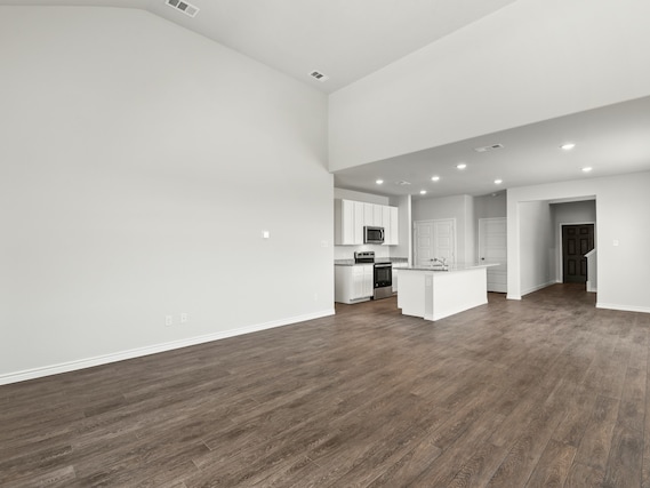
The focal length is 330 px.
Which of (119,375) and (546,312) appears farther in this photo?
(546,312)

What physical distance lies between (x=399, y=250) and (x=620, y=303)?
4.74m

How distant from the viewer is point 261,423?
242cm

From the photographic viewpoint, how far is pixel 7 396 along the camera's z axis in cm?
296

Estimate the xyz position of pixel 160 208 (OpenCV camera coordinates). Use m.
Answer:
(-2.04, -0.44, 4.14)

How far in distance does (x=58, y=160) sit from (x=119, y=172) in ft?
1.77

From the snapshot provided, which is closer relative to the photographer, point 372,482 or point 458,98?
point 372,482

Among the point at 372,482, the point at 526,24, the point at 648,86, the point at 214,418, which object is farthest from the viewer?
the point at 526,24

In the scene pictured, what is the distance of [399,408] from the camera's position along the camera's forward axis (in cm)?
260

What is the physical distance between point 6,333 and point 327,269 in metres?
4.32

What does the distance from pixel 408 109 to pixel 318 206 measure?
220cm

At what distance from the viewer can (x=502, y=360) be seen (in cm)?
364

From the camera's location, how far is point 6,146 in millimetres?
3228

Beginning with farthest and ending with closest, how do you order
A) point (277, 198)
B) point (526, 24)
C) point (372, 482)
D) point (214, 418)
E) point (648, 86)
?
point (277, 198)
point (526, 24)
point (648, 86)
point (214, 418)
point (372, 482)

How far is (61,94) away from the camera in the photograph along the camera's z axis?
350 cm

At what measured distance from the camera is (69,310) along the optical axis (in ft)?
11.5

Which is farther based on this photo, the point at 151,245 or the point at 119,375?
the point at 151,245

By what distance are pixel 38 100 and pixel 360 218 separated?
593cm

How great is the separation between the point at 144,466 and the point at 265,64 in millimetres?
5270

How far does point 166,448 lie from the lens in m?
2.14

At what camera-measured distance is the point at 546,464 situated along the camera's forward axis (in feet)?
6.28

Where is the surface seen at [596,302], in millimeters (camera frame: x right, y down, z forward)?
(5523, 1181, 6661)

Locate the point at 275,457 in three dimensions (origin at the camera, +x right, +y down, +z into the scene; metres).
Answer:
(-0.30, 1.30, 2.03)
